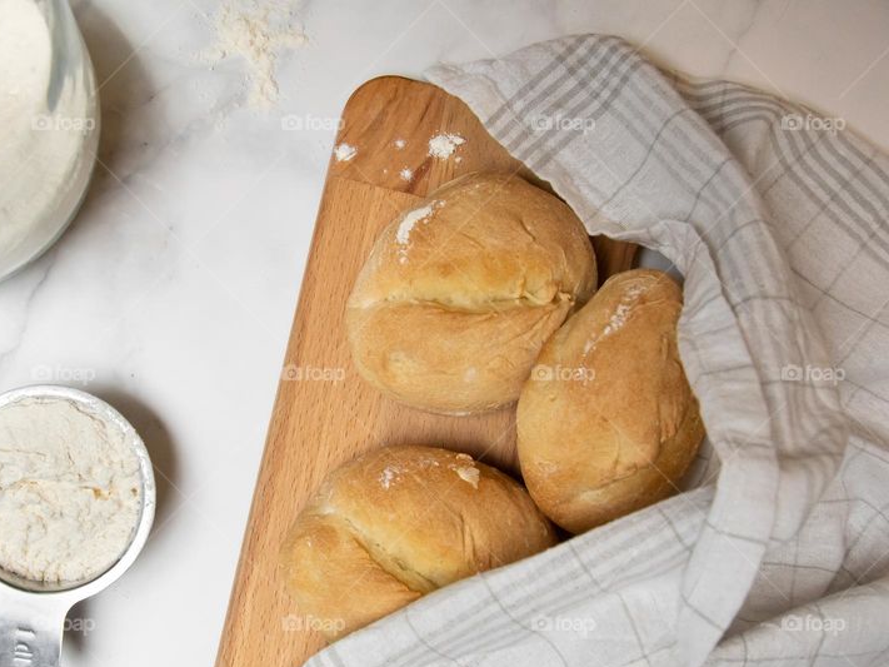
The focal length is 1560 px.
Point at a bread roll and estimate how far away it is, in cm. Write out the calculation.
Location: (404, 533)
Edges: (286, 573), (524, 491)
Size in the image = sqrt((524 - 286)^2 + (573 - 491)^2) = 252 px
True size: about 9.1 cm
Distance = focal length * true size / size in the image = 1560 * 9.1 / 252 = 56.3 cm
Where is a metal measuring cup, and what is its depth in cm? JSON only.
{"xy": [29, 597], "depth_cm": 59.7}
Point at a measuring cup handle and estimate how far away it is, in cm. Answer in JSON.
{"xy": [21, 656], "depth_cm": 59.9}
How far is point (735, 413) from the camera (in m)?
0.523
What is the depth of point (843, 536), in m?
0.567
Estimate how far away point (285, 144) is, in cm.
65.7
